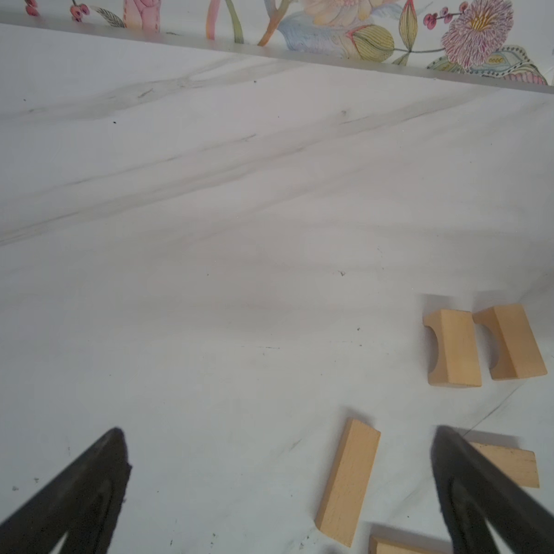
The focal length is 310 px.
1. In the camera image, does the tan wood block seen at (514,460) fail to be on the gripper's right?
No.
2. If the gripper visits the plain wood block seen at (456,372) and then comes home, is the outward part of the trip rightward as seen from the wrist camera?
Yes.
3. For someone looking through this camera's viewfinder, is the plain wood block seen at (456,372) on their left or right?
Right.
